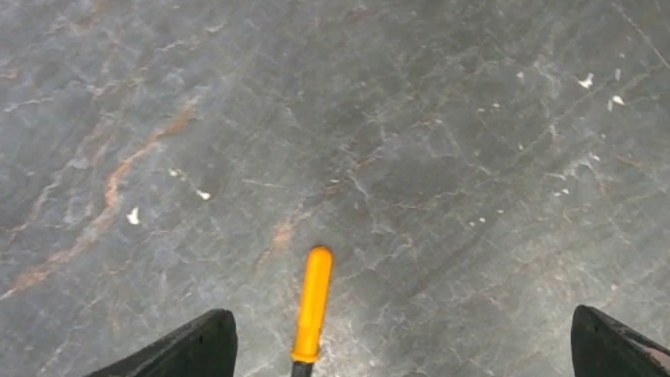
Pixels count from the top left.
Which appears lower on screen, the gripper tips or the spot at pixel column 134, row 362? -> the spot at pixel column 134, row 362
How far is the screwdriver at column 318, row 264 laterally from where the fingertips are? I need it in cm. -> left: 5.5 cm
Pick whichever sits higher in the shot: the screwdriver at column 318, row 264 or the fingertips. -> the screwdriver at column 318, row 264
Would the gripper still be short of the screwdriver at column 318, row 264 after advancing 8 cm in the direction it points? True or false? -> true
